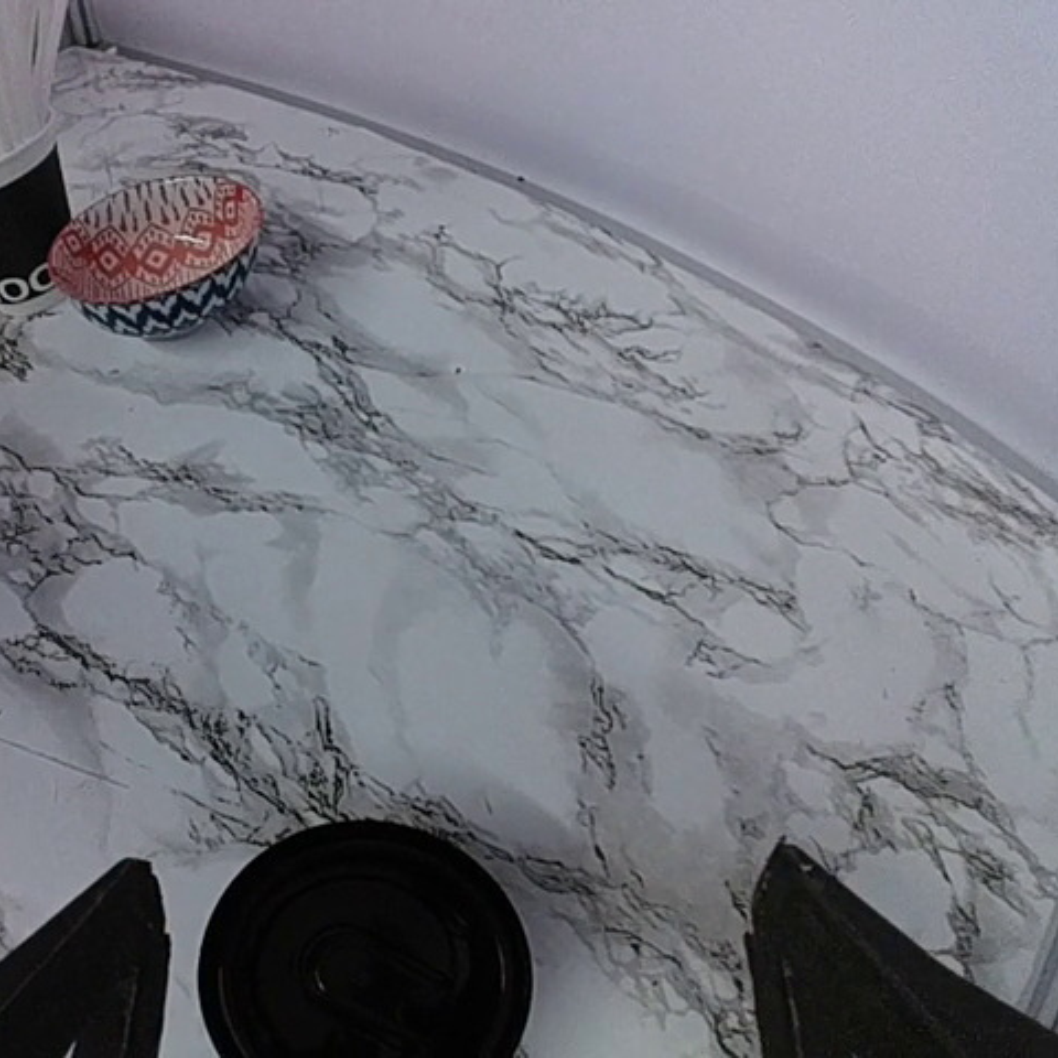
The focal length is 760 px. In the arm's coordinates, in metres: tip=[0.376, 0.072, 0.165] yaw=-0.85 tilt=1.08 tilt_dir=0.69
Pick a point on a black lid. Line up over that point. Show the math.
Black lid: at (362, 942)
Spot straight below the gripper: (436, 962)
Offset right in the image ≈ -0.022 m
Offset up in the image ≈ 0.006 m
Image right, in the arm's axes = (cos(yaw), sin(yaw)) = (cos(-0.85), sin(-0.85)) = (0.660, -0.751)
Image up, in the arm's axes = (-sin(yaw), cos(yaw)) = (0.751, 0.660)
Move = offset right * image right + offset up * image up = -0.022 * (0.660, -0.751) + 0.006 * (0.751, 0.660) = (-0.010, 0.020) m
Target = tip + move = (0.376, 0.072) + (-0.010, 0.020) = (0.366, 0.092) m
Length of the move = sqrt((-0.010)^2 + 0.020^2) = 0.022 m
Already lined up (within 0.02 m)? 0.022 >= 0.02, so no
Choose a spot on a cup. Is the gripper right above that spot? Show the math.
Cup: at (3, 210)
Spot straight below the gripper: (436, 962)
Offset right in the image ≈ -0.235 m
Offset up in the image ≈ 0.324 m
Image right, in the arm's axes = (cos(yaw), sin(yaw)) = (cos(-0.85), sin(-0.85)) = (0.660, -0.751)
Image up, in the arm's axes = (-sin(yaw), cos(yaw)) = (0.751, 0.660)
Move = offset right * image right + offset up * image up = -0.235 * (0.660, -0.751) + 0.324 * (0.751, 0.660) = (0.088, 0.390) m
Target = tip + move = (0.376, 0.072) + (0.088, 0.390) = (0.464, 0.462) m
Length of the move = sqrt(0.088^2 + 0.390^2) = 0.400 m
Lined up (within 0.02 m)? 0.400 >= 0.02, so no
